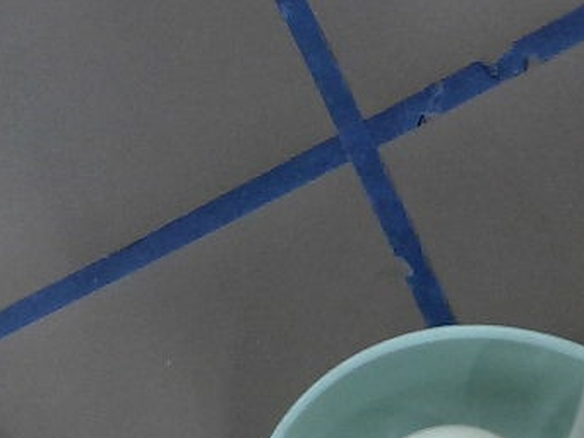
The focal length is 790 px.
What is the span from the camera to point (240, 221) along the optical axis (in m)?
0.278

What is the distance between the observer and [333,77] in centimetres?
26.2

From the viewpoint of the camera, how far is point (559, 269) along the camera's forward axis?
0.774 feet

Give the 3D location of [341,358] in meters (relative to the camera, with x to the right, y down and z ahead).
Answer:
(0.017, 0.047, 0.267)

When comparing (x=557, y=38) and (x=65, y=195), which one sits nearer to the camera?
(x=557, y=38)

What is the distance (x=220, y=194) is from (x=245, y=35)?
5.6 cm

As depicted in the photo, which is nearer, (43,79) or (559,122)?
(559,122)

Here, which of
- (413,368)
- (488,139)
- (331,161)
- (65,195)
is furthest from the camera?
(65,195)

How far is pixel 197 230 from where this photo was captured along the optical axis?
0.937ft

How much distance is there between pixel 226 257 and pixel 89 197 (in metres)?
0.060

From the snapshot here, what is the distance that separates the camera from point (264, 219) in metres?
0.275

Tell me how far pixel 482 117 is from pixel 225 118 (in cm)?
9.0

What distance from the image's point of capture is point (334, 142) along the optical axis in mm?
263

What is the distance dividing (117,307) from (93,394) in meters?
0.035

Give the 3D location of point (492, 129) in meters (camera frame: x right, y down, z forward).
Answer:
(0.062, -0.028, 0.241)

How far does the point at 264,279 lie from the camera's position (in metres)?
0.276

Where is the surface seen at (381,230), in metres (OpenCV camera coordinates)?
(0.029, 0.004, 0.258)

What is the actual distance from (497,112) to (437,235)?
1.71 inches

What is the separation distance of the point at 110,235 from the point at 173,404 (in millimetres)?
66

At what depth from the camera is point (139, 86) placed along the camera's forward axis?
29.2 cm

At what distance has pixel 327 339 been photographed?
0.268m

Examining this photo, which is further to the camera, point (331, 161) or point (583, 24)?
point (331, 161)

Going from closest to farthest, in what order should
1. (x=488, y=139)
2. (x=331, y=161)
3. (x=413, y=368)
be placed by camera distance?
(x=413, y=368)
(x=488, y=139)
(x=331, y=161)
